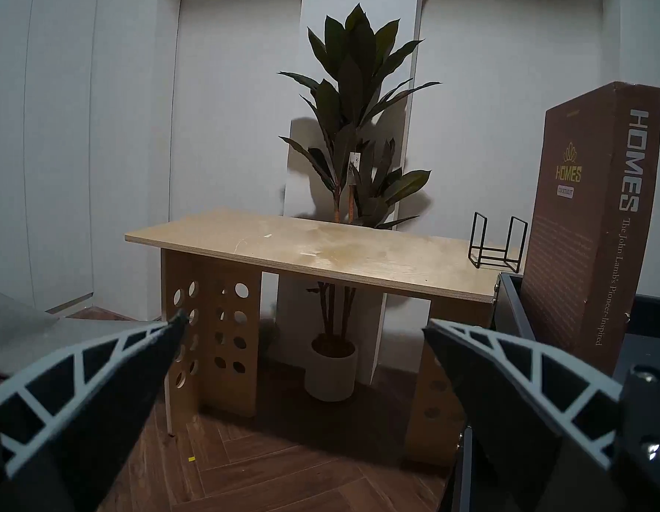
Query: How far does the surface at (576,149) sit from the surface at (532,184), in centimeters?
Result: The distance separating the surface at (532,184) and the surface at (576,149) is roughly 138.0 cm.
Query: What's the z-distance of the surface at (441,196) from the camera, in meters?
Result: The distance from the camera to the surface at (441,196) is 1.616 m.
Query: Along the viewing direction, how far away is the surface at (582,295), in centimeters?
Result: Seen from the camera, the surface at (582,295) lies at a depth of 27.3 cm.
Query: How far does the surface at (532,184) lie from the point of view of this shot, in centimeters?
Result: Looking through the camera, the surface at (532,184) is about 150.0 cm away.
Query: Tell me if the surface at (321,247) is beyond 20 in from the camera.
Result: Yes
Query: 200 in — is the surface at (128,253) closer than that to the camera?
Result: Yes
